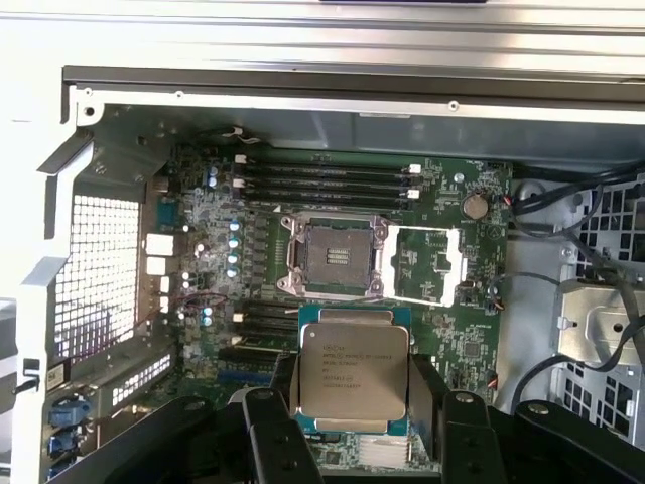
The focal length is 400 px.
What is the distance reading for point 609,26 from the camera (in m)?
0.184

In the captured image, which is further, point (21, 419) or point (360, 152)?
point (360, 152)

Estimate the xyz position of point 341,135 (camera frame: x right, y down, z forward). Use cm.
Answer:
(1.3, -8.2, 29.5)

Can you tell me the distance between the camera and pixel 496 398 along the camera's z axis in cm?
36.1

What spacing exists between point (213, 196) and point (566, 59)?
278 mm

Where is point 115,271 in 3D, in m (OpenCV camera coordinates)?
(-0.157, 0.019, 0.298)

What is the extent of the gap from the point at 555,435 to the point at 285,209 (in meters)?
0.284

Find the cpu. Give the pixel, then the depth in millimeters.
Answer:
(351,375), 160 millimeters

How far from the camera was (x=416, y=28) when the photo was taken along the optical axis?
0.191 metres

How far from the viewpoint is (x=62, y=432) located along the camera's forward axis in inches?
9.86

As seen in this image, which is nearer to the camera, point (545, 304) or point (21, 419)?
point (21, 419)

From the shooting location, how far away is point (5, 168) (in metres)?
0.397

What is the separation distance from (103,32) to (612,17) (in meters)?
0.248

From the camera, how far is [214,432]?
100mm

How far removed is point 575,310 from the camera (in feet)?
0.846

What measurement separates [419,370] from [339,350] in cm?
3.4

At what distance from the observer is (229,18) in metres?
0.198

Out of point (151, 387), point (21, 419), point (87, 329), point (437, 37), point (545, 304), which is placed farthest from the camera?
point (545, 304)
